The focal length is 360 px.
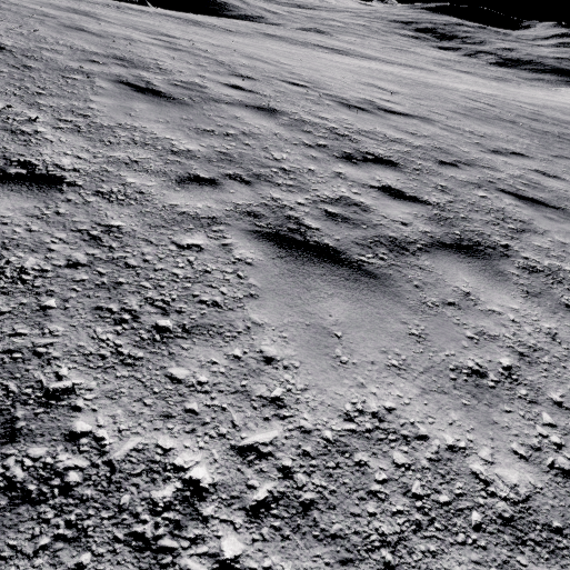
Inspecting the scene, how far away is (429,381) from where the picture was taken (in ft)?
6.85

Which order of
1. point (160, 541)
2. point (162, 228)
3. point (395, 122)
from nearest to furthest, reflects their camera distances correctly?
point (160, 541), point (162, 228), point (395, 122)

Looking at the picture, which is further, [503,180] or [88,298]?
[503,180]

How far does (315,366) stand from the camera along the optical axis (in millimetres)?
2022

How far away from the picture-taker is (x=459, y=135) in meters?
7.52

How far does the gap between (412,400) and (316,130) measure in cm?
477

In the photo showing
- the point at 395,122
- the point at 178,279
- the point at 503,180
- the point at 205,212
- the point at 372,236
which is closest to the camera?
the point at 178,279

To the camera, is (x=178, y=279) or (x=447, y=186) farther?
(x=447, y=186)

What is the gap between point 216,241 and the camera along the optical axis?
9.16ft

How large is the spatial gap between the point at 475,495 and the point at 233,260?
6.64ft

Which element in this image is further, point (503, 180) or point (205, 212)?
point (503, 180)

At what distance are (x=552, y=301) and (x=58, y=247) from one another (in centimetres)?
395

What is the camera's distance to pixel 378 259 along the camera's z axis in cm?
306

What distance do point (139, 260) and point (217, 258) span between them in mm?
521

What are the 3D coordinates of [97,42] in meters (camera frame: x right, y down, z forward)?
(-3.50, -4.51, 7.06)

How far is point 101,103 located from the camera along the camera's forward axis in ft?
15.1

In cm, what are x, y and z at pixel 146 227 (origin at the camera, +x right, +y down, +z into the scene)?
(-105, -43, 276)

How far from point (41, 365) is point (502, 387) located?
2590 millimetres

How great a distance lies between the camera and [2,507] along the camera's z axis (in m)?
1.27

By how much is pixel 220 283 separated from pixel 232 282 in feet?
0.28

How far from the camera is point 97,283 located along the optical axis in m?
2.21

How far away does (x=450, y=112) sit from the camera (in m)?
9.48

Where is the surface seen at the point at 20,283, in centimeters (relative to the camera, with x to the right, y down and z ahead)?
(-151, 0, 210)
